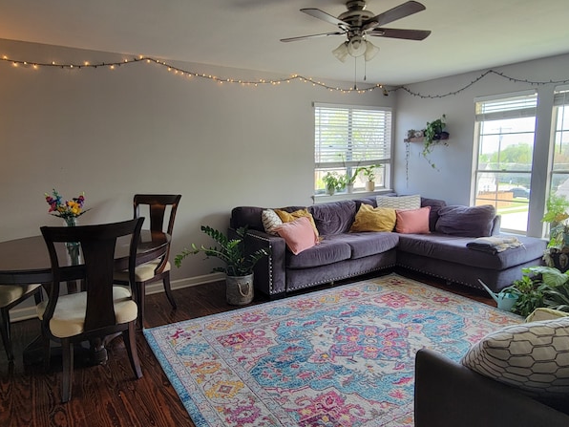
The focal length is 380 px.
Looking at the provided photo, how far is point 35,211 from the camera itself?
11.5ft

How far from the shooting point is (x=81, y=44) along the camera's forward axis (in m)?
3.44

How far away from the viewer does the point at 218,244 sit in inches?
176

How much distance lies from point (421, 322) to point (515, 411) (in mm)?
2153

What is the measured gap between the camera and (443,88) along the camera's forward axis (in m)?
5.22

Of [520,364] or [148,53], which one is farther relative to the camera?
[148,53]

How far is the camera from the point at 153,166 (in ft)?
13.2

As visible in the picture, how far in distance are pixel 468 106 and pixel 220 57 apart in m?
3.22

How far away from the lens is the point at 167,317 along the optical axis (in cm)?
348

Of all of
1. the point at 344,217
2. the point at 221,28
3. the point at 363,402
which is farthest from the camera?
the point at 344,217

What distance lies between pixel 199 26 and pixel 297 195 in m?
2.58

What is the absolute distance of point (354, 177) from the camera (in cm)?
564

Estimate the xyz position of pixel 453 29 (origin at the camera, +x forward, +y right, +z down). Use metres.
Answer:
(3.09, 1.38, -1.50)

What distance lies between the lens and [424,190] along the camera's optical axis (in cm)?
567

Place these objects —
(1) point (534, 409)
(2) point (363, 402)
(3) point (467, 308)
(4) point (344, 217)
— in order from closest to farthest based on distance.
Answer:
(1) point (534, 409), (2) point (363, 402), (3) point (467, 308), (4) point (344, 217)

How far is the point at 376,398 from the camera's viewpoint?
7.44ft

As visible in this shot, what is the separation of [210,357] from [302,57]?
2.98m

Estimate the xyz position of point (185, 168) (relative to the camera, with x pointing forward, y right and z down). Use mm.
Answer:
(4224, -1085, -493)

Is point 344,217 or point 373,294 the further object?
point 344,217

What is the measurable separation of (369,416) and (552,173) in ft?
11.9

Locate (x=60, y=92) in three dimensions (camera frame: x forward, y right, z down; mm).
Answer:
(3536, -2050, -1110)

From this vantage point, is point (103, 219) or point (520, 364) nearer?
point (520, 364)

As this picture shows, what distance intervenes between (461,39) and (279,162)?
7.80ft
